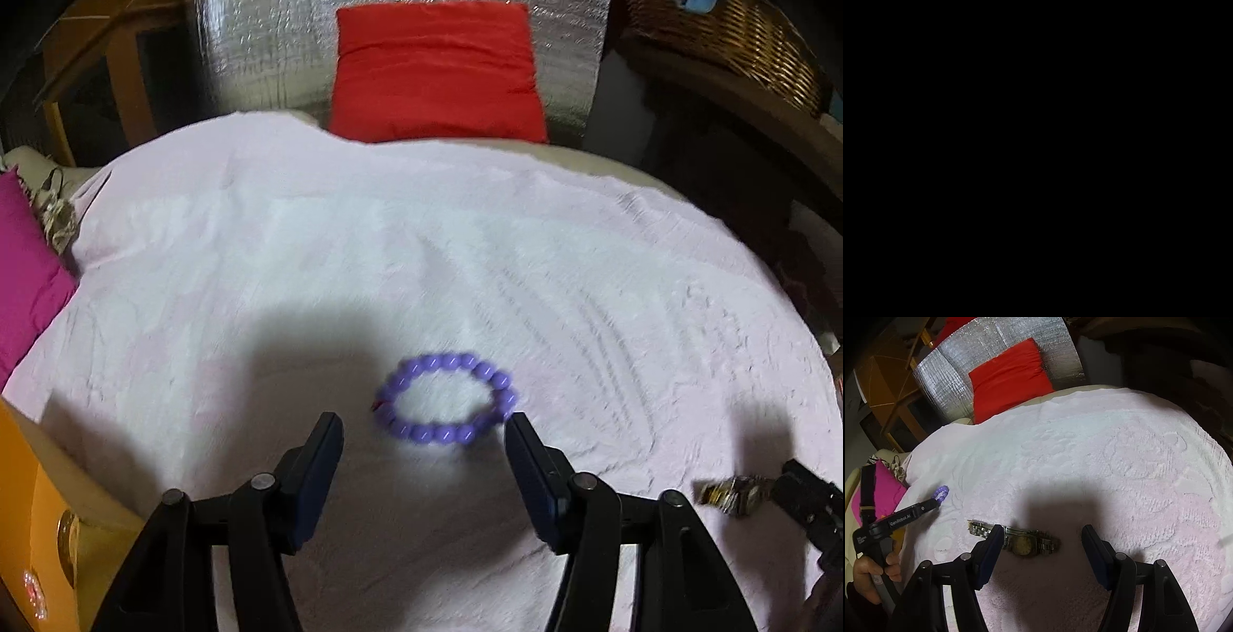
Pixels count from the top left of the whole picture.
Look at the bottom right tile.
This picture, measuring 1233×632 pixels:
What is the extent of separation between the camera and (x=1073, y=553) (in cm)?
11.1

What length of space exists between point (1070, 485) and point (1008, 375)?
664 mm

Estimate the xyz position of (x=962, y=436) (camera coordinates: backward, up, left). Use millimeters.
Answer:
(-472, 191, 293)

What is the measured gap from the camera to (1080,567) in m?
0.102

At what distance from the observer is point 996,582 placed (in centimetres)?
11.5

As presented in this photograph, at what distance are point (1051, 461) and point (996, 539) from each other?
12.3cm

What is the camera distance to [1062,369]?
0.611 meters

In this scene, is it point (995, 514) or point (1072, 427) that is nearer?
point (995, 514)

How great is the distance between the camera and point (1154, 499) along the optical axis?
107 millimetres

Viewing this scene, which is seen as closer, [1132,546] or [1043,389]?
[1132,546]

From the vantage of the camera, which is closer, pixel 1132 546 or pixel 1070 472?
pixel 1132 546

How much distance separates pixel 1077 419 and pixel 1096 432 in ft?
0.189

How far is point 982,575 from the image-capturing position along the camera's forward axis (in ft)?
0.214

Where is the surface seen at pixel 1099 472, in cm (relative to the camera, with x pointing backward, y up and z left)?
(-14.9, 1.6, -6.2)

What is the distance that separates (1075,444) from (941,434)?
0.605m

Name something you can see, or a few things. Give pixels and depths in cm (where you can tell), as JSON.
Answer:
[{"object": "metal wristwatch", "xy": [1023, 541], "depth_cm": 13.2}, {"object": "cloth", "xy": [1087, 453], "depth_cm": 17.2}, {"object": "bracelet", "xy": [941, 493]}]

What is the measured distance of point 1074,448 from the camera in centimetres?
18.7

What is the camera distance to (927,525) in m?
0.204
